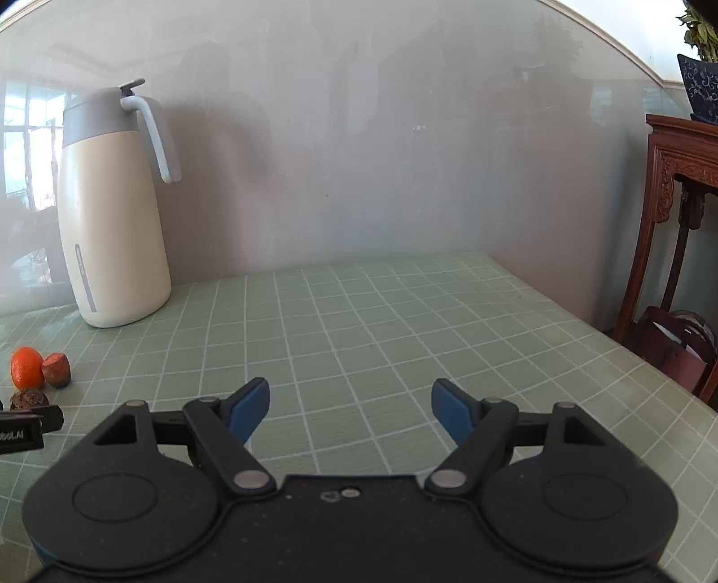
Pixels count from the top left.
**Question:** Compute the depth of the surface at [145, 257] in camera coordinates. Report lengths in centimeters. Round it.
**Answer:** 30 cm

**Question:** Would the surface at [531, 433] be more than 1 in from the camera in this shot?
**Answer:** yes

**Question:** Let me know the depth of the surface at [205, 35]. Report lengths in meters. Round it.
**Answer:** 0.30 m

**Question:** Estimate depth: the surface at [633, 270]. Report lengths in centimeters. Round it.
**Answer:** 50 cm

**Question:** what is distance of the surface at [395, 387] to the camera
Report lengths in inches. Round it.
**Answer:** 9 in

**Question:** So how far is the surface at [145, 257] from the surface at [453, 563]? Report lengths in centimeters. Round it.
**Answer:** 36 cm

